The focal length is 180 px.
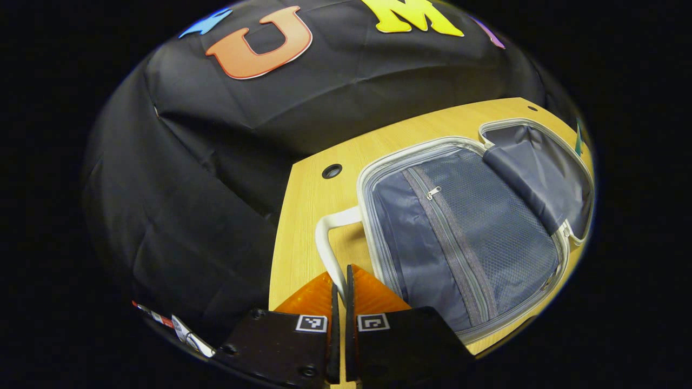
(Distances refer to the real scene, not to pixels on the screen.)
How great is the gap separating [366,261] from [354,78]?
444 mm

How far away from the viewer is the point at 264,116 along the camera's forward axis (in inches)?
14.55

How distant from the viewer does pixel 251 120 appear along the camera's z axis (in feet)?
1.20

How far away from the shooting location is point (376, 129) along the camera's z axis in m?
0.45

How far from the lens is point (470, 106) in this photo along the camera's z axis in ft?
1.23

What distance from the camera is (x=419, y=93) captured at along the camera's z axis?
36.0 cm

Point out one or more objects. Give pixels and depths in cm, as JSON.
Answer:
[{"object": "suitcase", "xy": [465, 232], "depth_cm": 14.2}, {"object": "worktop", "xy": [308, 200], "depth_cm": 32.9}]

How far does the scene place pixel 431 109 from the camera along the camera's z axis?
399mm

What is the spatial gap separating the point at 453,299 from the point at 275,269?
0.24 metres

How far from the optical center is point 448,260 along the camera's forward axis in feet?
0.44

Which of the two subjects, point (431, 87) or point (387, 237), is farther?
point (431, 87)

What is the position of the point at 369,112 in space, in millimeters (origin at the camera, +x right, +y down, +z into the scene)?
(64, -255, 402)

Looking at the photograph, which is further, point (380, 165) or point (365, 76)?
point (365, 76)

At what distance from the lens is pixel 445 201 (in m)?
0.18

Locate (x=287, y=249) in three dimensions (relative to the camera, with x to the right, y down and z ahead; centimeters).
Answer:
(-9.1, 9.6, 24.8)

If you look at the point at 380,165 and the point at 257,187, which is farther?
the point at 257,187

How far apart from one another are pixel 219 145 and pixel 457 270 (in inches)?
23.63

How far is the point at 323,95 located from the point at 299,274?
436 millimetres
